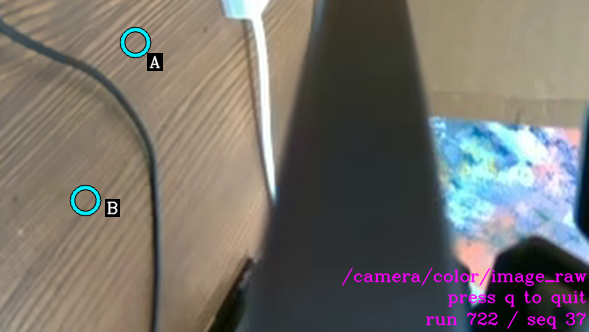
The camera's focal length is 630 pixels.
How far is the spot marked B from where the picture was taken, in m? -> Maybe 0.386m.
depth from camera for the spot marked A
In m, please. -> I'd say 0.420m.
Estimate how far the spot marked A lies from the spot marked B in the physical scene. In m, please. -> Best guess: 0.110m.
